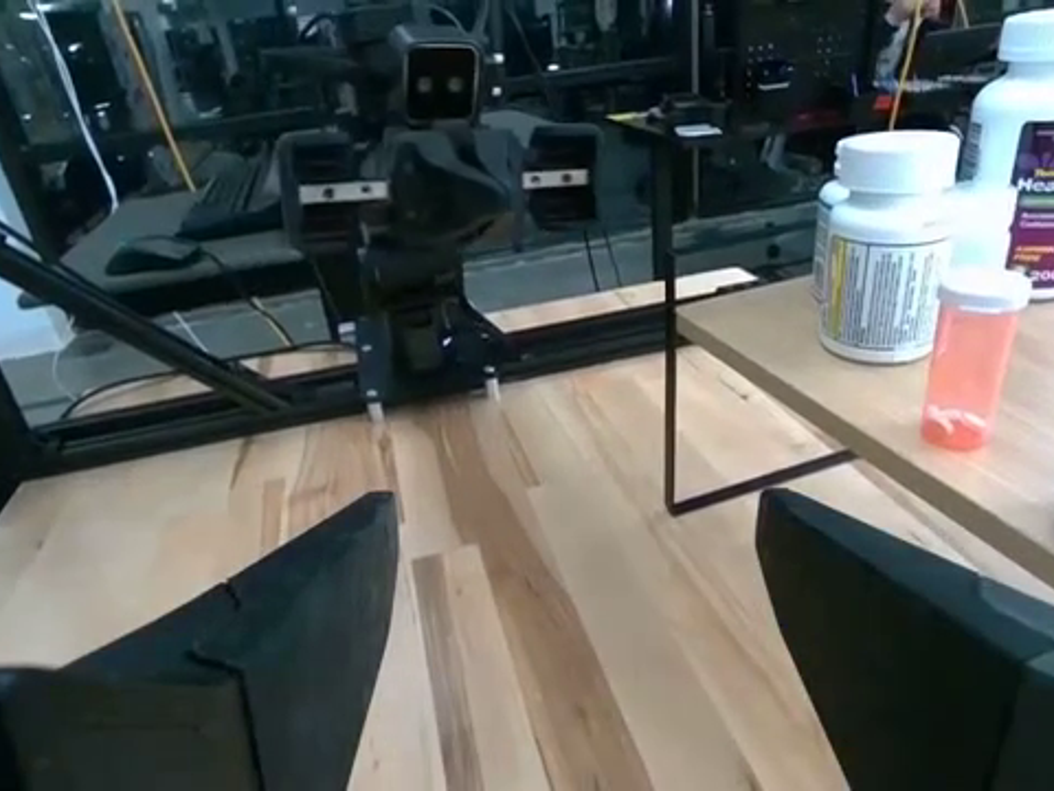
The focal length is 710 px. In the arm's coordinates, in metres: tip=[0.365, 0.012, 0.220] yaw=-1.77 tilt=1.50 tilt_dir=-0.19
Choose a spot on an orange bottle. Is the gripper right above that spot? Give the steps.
Orange bottle: pixel (982, 295)
Where the gripper would land: below the picture
Offset right in the picture ≈ 0.136 m
Offset up in the picture ≈ 0.130 m
Picture right, in the arm's axes = (cos(yaw), sin(yaw)) = (cos(-1.77), sin(-1.77)) = (-0.198, -0.980)
Picture up, in the arm's axes = (-sin(yaw), cos(yaw)) = (0.980, -0.198)
Move = offset right * picture right + offset up * picture up = 0.136 * (-0.198, -0.980) + 0.130 * (0.980, -0.198) = (0.100, -0.159) m
Target = tip + move = (0.365, 0.012) + (0.100, -0.159) = (0.465, -0.147) m
Length of the move = sqrt(0.100^2 + (-0.159)^2) = 0.188 m
Lined up (within 0.02 m)? 0.188 >= 0.02, so no
